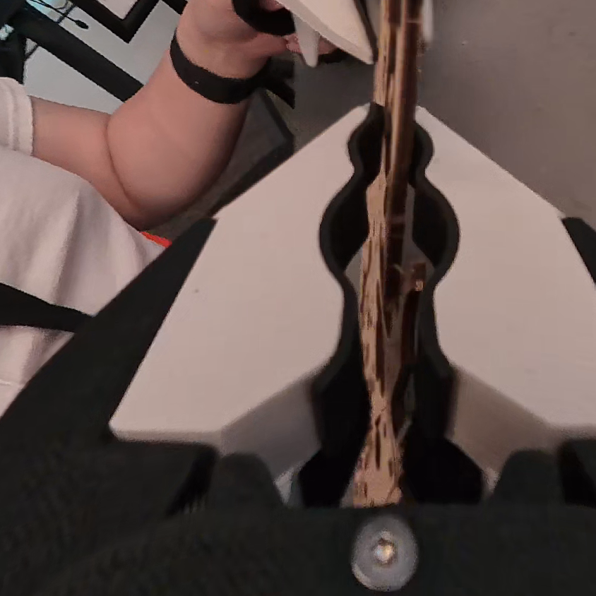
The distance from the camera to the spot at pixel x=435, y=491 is 0.168 m.
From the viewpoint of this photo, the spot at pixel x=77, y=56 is 1.605 m away.
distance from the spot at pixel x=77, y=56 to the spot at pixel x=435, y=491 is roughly 1.744 m
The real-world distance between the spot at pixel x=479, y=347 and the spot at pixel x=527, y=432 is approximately 0.012 m.
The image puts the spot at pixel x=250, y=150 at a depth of 1.887 m.
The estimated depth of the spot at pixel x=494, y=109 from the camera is 0.225 m.
